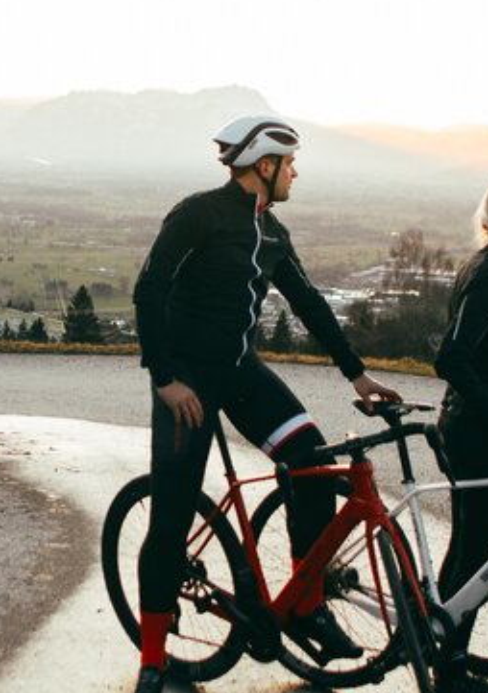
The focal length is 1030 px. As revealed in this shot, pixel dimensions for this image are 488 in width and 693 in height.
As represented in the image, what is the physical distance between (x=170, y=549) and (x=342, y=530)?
703mm

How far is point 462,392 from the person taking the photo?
14.2 ft

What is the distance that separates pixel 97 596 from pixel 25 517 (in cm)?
172

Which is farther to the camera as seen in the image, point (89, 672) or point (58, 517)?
point (58, 517)

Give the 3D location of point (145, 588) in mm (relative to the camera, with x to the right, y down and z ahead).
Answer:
(-405, 990, 4223)

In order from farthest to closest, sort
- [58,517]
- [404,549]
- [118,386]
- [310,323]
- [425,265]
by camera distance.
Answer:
[425,265] → [118,386] → [58,517] → [310,323] → [404,549]

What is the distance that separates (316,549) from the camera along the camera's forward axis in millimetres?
4080

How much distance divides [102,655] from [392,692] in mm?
1295

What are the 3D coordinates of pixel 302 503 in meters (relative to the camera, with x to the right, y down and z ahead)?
(0.23, 0.63, 4.18)

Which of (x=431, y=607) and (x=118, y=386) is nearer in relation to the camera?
(x=431, y=607)

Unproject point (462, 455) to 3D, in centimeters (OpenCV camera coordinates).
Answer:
(91, 46, 440)

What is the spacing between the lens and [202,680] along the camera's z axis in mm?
4380

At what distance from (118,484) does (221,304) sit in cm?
439

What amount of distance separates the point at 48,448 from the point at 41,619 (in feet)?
16.1

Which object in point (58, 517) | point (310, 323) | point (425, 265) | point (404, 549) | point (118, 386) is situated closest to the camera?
point (404, 549)

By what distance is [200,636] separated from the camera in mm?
4483

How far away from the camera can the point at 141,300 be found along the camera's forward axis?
157 inches

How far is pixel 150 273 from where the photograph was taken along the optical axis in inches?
158

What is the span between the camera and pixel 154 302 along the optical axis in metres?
3.98

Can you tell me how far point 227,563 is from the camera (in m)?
4.28

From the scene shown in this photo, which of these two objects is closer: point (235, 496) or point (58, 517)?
point (235, 496)

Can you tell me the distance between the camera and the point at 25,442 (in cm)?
1028

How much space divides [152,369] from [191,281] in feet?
1.31
